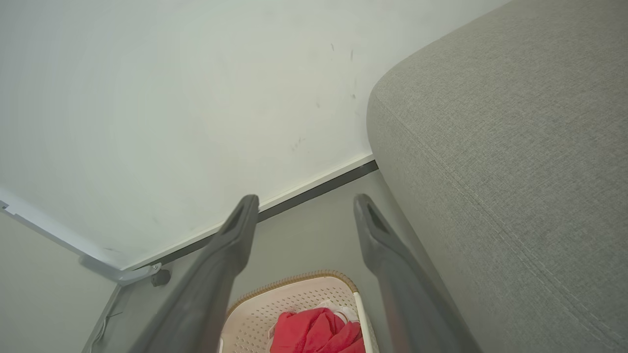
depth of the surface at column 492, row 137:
226mm.
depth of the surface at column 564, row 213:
162mm.
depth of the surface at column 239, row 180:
732mm.
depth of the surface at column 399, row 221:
592mm.
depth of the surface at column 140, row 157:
661mm.
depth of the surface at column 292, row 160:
702mm.
